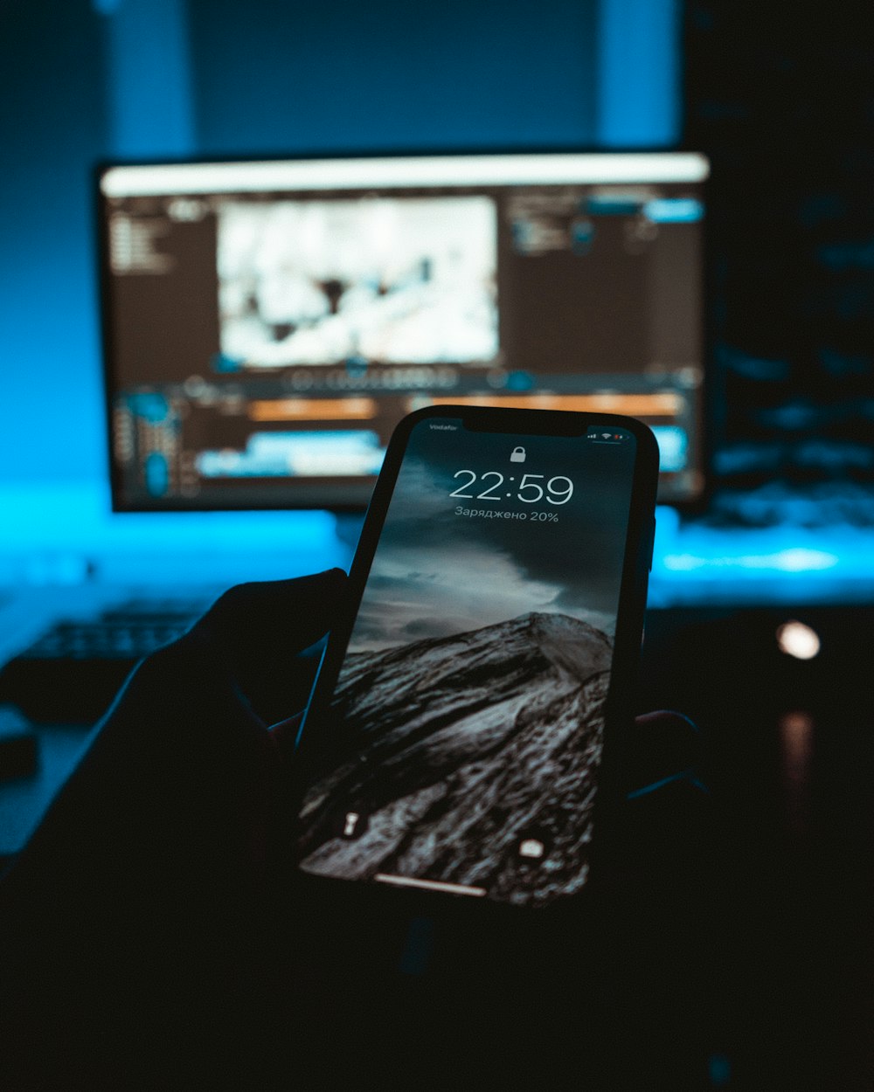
Give your best guess for how wide the smartphone near (483, 659) is.
A: 8 centimeters
B: 1 centimeter
C: 4 centimeters
D: 2 centimeters
A
The smartphone near (483, 659), length end to end?
A: 14 centimeters
B: 7 centimeters
A
